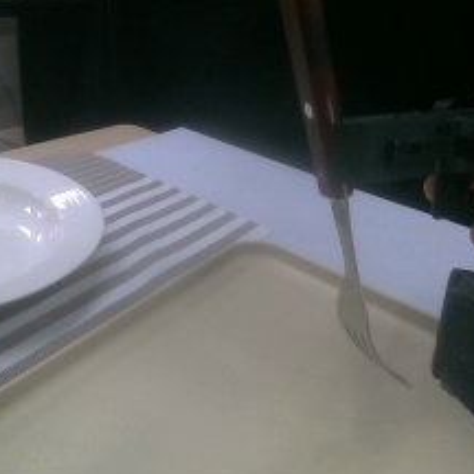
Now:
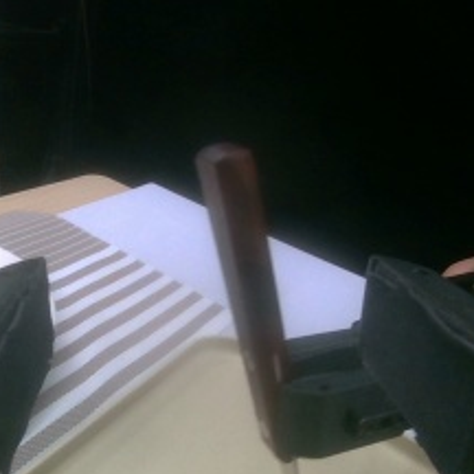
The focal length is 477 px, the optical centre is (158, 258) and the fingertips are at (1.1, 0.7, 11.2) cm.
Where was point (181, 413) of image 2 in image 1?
[223, 301]
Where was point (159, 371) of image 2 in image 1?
[201, 267]
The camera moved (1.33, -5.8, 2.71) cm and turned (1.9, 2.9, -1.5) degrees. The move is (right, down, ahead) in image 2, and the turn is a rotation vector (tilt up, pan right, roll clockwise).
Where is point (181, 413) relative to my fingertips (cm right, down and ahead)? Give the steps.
Same point in image 1: (223, 301)
Lens distortion: small
With the camera's turn undone = (223, 301) rotated by (-1.9, -2.9, 1.5) degrees = (197, 318)
Shift in y = 318 - 413 = -95 px
Pixels from centre = 318 - 258 = 60 px
Depth = (focal length * move down - pixels from centre * move ahead) / shift = (477 * (-5.8) - 60 * 2.71) / (-95) = (-2766.6 - 162.6) / (-95) = -2929.2 / (-95) = 30.8 cm
Right of the camera = (x - centre x) * depth / focal length = (181 - 158) * 30.8 / 477 = 1.5 cm
Down from the camera = (y - centre y) * depth / focal length = (413 - 258) * 30.8 / 477 = 10.0 cm
Offset = (right, down, depth) - fingertips = (1.5, 10.0, 30.8) - (1.1, 0.7, 11.2) = (0.4, 9.3, 19.6) cm
If I closed now, would that point be between the fingertips? no
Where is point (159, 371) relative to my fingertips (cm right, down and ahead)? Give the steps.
Same point in image 1: (201, 267)
Lens distortion: small
With the camera's turn undone = (201, 267) rotated by (-1.9, -2.9, 1.5) degrees = (176, 284)
Shift in y = 284 - 371 = -87 px
Pixels from centre = 284 - 258 = 26 px
Depth = (focal length * move down - pixels from centre * move ahead) / shift = (477 * (-5.8) - 26 * 2.71) / (-87) = (-2766.6 - 70.46) / (-87) = -2837.06 / (-87) = 32.6 cm
Right of the camera = (x - centre x) * depth / focal length = (159 - 158) * 32.6 / 477 = 0.1 cm
Down from the camera = (y - centre y) * depth / focal length = (371 - 258) * 32.6 / 477 = 7.7 cm
Offset = (right, down, depth) - fingertips = (0.1, 7.7, 32.6) - (1.1, 0.7, 11.2) = (-1.0, 7.0, 21.4) cm
If I closed now, would that point be between the fingertips? no
